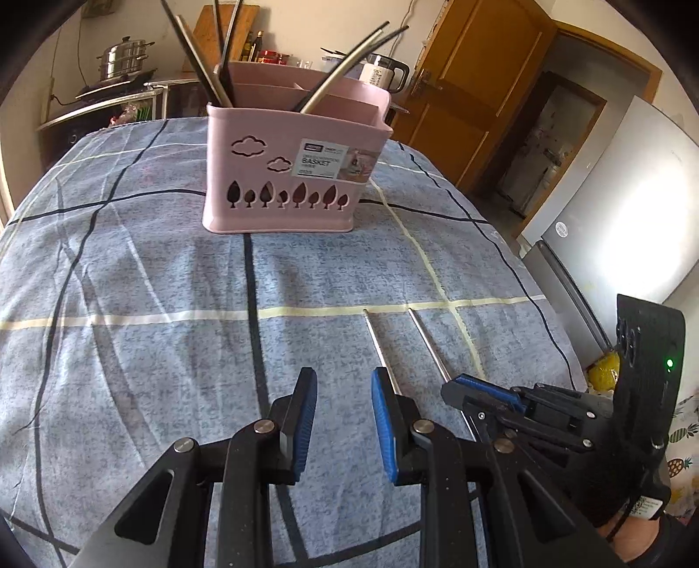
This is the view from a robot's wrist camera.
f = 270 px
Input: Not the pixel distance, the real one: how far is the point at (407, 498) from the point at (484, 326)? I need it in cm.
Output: Roughly 17.4 cm in a straight line.
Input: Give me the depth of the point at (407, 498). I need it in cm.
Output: Roughly 12.7 cm.
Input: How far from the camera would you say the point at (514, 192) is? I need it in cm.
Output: I'd estimate 288.0 cm.
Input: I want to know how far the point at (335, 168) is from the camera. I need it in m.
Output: The camera is 0.200 m from the point at (335, 168).
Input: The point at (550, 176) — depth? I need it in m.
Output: Somewhere near 2.601 m.
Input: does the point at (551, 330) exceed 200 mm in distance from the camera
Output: Yes
